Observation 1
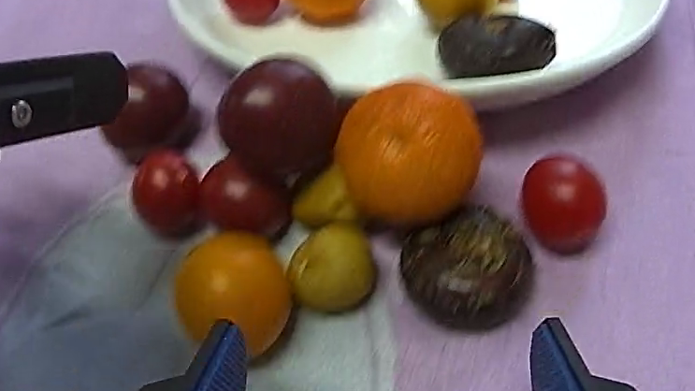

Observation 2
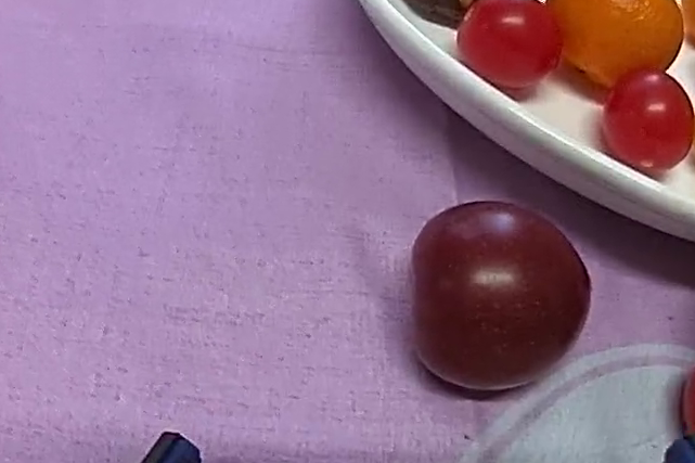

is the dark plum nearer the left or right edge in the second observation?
Right.
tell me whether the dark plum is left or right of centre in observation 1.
Left.
